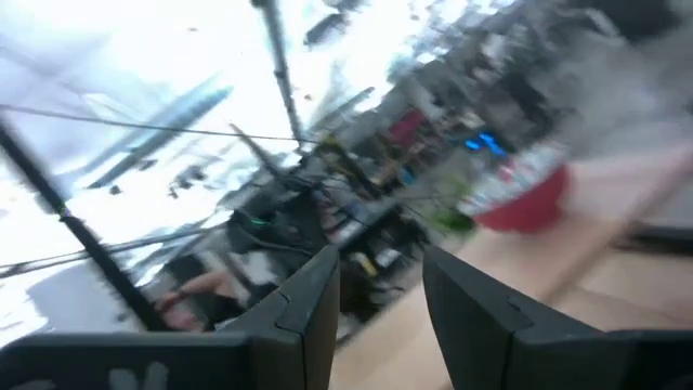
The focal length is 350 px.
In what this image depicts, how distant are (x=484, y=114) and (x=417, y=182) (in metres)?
1.06

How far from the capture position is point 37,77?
8.845 feet

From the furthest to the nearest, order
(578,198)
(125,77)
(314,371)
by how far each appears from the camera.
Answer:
(125,77)
(578,198)
(314,371)

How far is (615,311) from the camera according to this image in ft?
1.29

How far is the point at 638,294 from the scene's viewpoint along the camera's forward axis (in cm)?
39.3

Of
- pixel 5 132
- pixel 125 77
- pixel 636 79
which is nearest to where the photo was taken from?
pixel 5 132

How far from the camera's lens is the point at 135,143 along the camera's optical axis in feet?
10.75

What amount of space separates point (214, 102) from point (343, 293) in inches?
126.14

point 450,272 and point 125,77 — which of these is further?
point 125,77

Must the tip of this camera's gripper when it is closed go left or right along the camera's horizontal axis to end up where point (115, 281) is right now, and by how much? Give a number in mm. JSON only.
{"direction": "left", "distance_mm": 475}

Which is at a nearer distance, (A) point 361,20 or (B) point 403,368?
(B) point 403,368

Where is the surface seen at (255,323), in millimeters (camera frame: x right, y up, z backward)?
(-16, -22, -61)

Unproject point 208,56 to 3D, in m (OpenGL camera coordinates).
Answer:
(-1.300, 1.305, -3.259)

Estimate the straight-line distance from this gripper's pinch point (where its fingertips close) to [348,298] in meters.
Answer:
0.72

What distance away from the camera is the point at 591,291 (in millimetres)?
443

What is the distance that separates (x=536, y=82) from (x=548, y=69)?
0.17 metres

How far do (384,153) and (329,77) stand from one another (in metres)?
1.07

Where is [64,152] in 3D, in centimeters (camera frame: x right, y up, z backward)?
(-245.8, 38.7, -301.3)

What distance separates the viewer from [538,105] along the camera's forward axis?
3726 mm

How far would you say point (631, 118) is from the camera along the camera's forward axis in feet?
11.01

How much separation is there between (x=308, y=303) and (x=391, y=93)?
416.8 centimetres

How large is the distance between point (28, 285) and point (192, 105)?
206.6 cm

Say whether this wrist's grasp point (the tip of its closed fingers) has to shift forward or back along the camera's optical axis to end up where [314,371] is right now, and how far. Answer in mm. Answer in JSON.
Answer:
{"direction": "back", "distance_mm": 41}

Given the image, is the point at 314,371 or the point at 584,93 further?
the point at 584,93

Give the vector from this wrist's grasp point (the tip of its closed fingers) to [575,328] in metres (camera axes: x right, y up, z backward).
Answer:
(0.026, -0.003, 0.053)

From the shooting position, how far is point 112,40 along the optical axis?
9.328ft

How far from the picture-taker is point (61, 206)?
685mm
